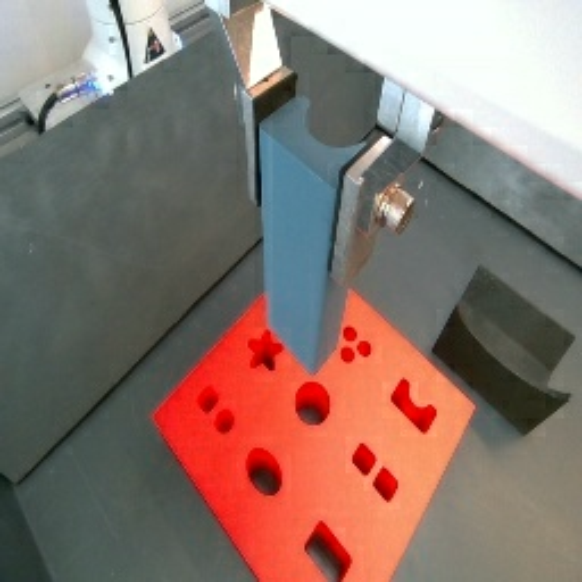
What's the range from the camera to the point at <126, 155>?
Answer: 0.387 m
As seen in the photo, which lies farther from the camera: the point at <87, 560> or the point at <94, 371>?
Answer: the point at <94, 371>
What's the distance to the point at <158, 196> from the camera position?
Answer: 0.417 m
